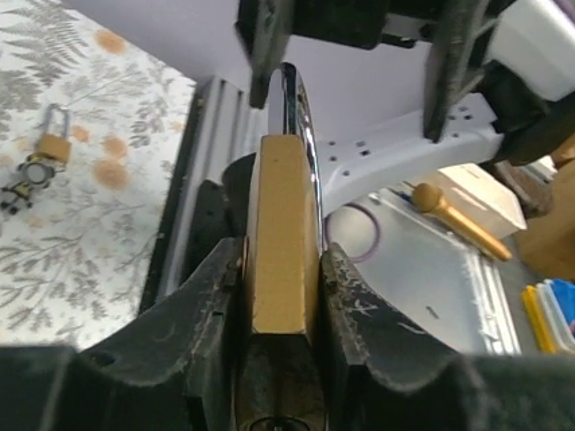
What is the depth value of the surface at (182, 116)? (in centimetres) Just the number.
72

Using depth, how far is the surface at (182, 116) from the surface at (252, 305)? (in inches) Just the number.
26

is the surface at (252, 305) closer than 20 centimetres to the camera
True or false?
true

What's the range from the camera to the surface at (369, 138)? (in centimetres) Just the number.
53

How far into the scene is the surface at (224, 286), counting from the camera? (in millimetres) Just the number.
111

